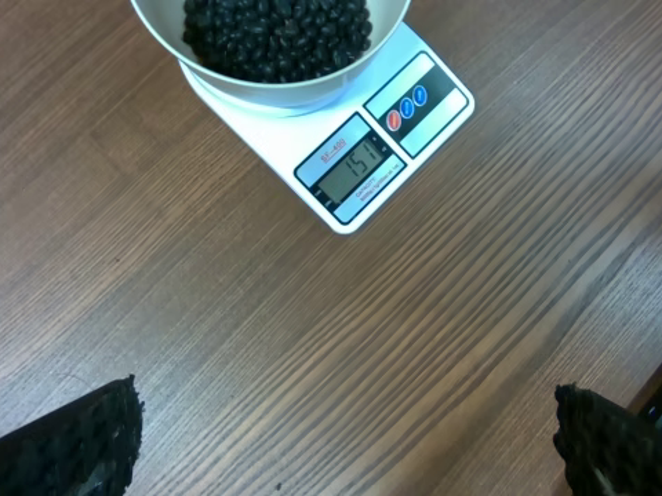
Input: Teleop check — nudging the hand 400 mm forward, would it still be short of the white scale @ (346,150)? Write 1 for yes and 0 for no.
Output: 0
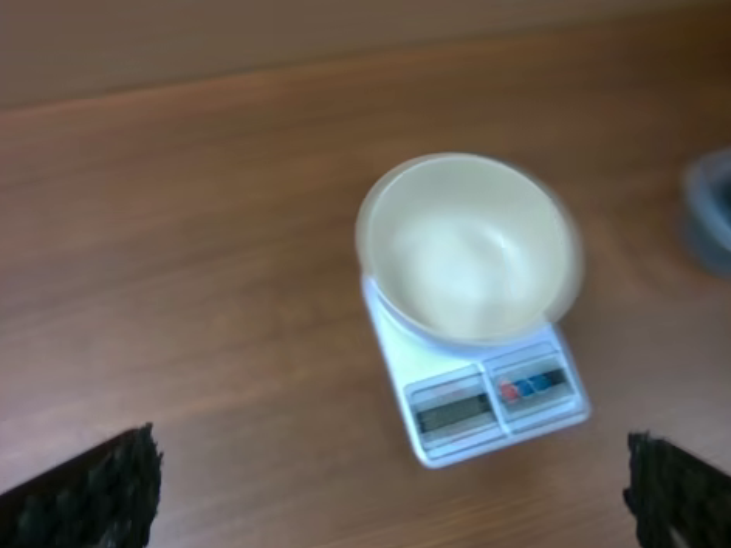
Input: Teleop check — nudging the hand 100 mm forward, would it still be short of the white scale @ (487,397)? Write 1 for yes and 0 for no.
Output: 1
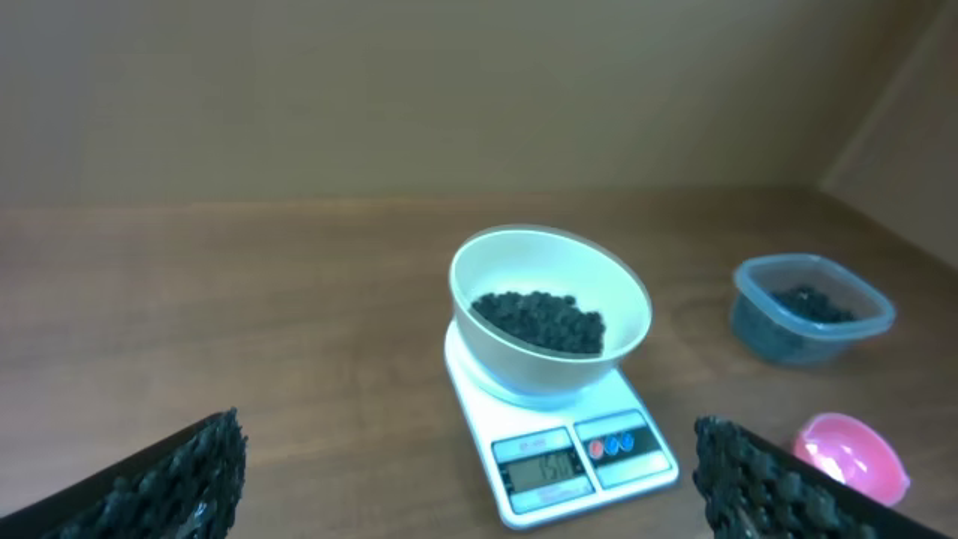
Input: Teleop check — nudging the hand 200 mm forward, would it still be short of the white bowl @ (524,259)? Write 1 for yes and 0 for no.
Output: 1
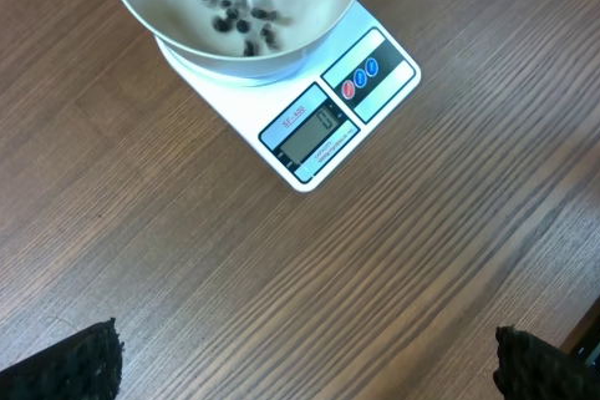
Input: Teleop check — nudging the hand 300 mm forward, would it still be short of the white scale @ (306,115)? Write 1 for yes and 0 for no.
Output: 0
